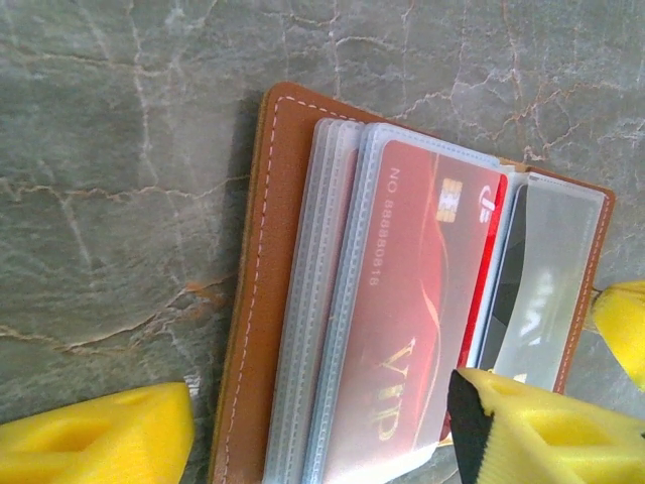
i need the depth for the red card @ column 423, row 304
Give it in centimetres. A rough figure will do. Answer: 11 cm
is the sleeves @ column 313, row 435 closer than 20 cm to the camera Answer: Yes
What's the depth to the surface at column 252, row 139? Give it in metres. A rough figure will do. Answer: 0.09 m
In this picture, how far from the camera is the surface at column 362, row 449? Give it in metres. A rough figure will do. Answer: 0.10 m
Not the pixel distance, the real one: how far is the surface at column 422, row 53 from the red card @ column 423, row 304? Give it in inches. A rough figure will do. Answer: 3 in
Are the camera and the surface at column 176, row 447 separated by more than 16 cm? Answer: No
